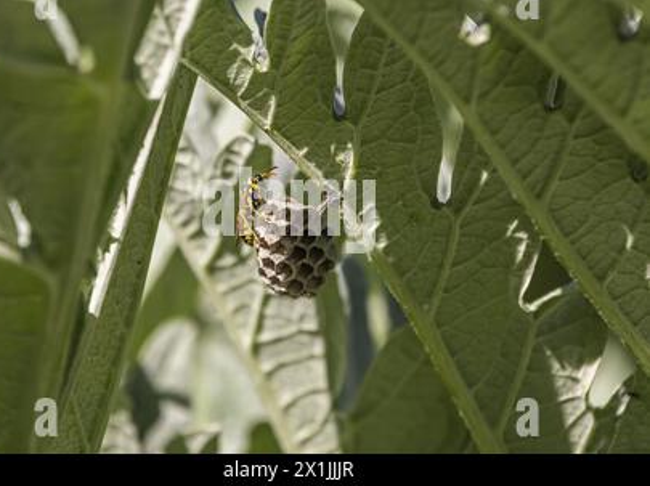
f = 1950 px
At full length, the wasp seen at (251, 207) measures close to 16mm.
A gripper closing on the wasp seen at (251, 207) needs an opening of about 5mm.
